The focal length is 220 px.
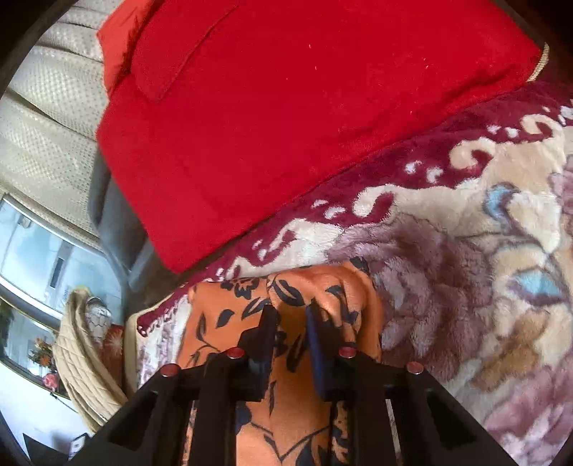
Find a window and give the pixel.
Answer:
[32, 251]

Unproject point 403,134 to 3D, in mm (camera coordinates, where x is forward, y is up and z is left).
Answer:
(201, 132, -129)

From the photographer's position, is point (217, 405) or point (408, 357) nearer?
point (217, 405)

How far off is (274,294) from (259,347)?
57 mm

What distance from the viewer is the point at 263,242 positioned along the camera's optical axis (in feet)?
0.919

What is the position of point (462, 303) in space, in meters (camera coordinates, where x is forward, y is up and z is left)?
(0.103, -0.033, -0.108)

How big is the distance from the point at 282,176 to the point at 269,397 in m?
0.272

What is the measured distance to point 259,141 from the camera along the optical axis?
28.2cm

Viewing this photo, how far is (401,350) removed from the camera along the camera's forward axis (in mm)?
119

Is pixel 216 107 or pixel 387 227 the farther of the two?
pixel 216 107

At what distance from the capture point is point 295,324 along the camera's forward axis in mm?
118

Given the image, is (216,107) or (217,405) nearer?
(217,405)

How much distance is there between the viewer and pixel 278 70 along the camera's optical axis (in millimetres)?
215

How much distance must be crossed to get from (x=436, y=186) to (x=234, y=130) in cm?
27.8

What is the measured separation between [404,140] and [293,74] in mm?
160

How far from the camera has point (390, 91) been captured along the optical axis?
7.19 inches

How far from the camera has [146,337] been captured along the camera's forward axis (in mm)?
599

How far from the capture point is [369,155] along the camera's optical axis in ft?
0.756
